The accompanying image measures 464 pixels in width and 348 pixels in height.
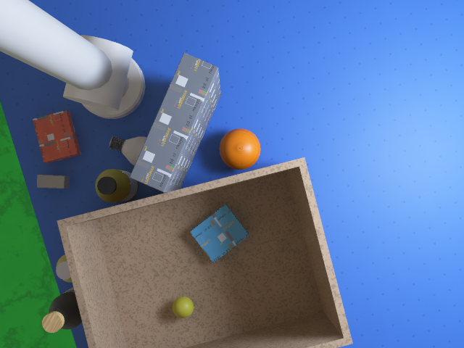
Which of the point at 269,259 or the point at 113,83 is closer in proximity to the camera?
the point at 113,83

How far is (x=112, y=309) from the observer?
1.18 metres

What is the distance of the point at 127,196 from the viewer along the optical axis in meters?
1.14

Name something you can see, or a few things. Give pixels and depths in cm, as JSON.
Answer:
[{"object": "ball", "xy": [183, 307], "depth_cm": 118.5}, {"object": "box", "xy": [219, 233], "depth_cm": 119.9}]

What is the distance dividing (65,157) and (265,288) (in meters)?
0.45

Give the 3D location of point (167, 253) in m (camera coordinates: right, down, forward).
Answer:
(-0.122, 0.150, 1.227)

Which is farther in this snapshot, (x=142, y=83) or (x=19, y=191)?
(x=19, y=191)

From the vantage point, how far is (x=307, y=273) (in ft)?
4.02

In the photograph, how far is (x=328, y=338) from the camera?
40.41 inches

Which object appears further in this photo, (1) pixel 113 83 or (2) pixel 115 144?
(2) pixel 115 144

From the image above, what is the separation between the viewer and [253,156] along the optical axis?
3.852 feet

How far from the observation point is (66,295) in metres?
1.08

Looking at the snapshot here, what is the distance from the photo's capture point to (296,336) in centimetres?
109.6

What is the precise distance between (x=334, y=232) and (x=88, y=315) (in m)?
0.49

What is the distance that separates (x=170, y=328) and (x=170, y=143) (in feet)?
1.42

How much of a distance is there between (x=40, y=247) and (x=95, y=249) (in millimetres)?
1060

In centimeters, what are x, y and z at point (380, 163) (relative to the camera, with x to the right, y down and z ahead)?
(28.4, -2.0, 123.4)

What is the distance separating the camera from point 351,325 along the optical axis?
1227mm
